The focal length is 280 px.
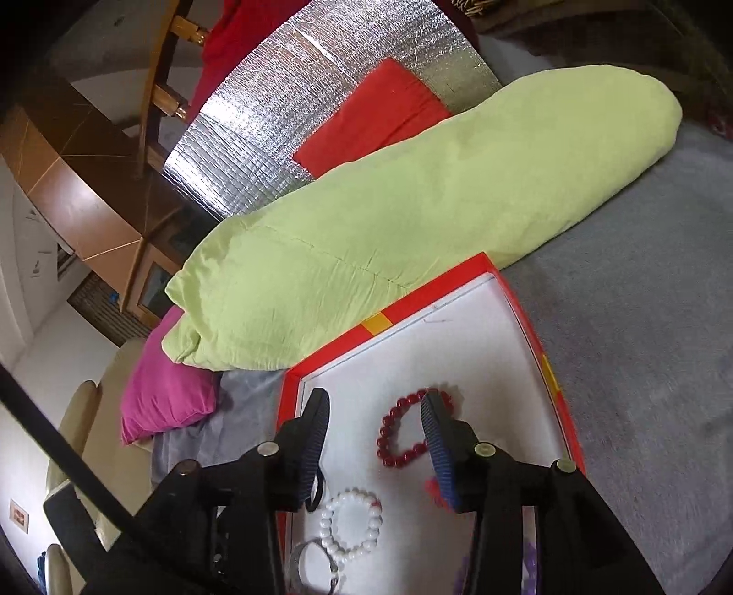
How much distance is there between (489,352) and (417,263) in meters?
0.11

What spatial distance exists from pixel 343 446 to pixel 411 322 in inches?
5.28

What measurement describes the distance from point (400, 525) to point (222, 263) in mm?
400

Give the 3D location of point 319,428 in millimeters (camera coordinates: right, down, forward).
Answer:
(-21, 42, 106)

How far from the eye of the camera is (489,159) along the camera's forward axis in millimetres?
201

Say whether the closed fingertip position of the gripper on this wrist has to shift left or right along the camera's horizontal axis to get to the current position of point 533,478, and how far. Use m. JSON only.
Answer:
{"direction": "right", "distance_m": 0.050}

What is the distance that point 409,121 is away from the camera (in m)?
0.54

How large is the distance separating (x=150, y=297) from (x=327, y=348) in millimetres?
968

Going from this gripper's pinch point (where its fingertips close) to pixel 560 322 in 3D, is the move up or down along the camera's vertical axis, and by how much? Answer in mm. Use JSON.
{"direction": "up", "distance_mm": 37}

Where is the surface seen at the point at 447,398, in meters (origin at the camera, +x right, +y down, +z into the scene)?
(0.055, 0.055, 0.196)

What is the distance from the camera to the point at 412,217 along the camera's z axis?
24.7cm

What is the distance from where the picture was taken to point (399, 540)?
0.499 feet

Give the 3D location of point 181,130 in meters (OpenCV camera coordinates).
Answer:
(-0.684, -0.692, 0.657)

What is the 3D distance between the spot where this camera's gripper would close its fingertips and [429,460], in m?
0.09

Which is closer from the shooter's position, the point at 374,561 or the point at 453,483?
the point at 453,483

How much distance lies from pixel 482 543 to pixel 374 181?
28.8 centimetres

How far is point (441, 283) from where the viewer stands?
0.799ft

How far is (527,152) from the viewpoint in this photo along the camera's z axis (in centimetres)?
18.2

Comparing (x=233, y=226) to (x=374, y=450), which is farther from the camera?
(x=233, y=226)

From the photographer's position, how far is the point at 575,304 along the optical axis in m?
0.17

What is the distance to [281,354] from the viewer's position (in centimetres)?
36.6

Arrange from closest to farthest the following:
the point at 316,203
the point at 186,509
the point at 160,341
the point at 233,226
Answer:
the point at 186,509, the point at 316,203, the point at 233,226, the point at 160,341

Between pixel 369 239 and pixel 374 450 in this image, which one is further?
pixel 369 239

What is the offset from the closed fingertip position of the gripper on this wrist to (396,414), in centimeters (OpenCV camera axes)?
(1.8, 3.7, 8.7)

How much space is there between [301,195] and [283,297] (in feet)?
0.45

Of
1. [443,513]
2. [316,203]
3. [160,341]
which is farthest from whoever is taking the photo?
[160,341]

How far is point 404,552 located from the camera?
144 millimetres
